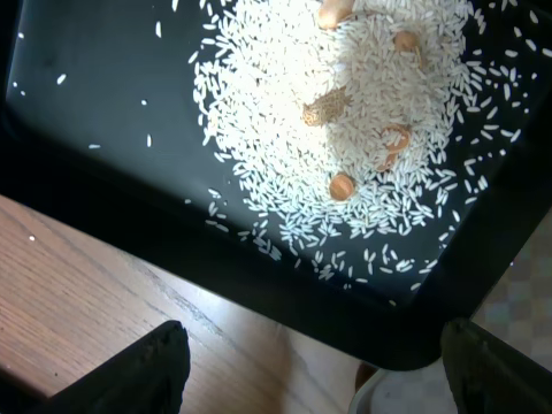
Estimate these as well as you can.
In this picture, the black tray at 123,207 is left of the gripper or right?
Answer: Left, no doubt.
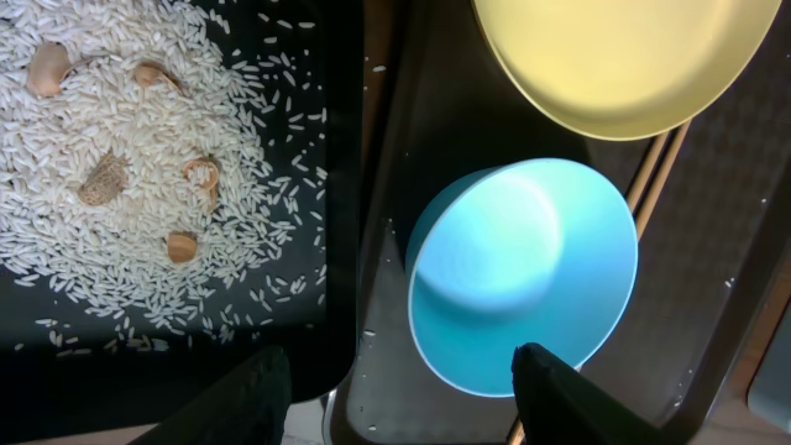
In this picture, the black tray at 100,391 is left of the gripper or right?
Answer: Left, no doubt.
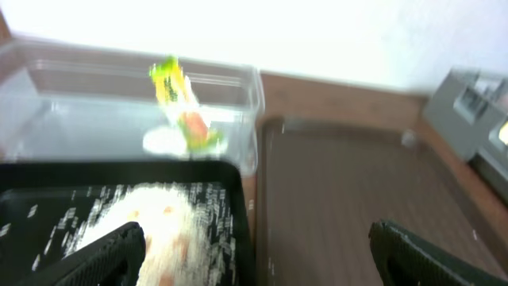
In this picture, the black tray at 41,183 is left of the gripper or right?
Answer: Left, no doubt.
